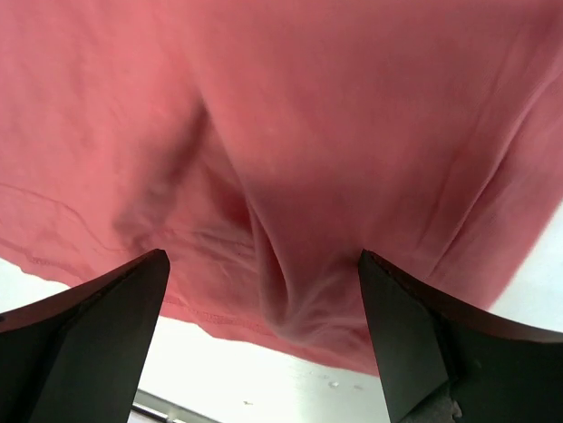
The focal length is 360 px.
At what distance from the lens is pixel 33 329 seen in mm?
66

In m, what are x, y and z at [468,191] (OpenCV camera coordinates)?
(0.066, -0.007, 0.126)

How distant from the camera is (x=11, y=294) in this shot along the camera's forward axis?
0.259 metres

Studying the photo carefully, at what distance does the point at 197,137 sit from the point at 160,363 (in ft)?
0.607

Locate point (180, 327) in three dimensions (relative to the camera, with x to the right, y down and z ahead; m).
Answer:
(-0.064, 0.073, 0.222)

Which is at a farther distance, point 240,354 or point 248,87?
point 240,354

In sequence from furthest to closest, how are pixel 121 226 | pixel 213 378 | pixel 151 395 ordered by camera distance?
pixel 151 395 > pixel 213 378 > pixel 121 226

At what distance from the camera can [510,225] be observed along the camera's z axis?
0.131m

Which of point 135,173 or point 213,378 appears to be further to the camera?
point 213,378

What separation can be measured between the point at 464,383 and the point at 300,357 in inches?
5.78

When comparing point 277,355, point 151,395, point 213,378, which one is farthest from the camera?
point 151,395

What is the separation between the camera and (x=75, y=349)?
0.264 ft

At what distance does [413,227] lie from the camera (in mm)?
140

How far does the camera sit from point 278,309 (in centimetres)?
16.2

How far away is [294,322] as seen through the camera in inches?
6.49

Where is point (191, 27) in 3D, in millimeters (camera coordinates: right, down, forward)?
(-30, -61, 118)

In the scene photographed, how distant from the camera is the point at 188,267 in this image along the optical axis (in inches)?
7.42

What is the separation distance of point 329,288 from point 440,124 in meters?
0.080

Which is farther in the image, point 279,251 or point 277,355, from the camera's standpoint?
point 277,355

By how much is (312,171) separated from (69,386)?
97 mm

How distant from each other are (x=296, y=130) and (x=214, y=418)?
24.9 cm

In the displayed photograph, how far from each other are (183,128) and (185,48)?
30 millimetres

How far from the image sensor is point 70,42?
0.458 feet
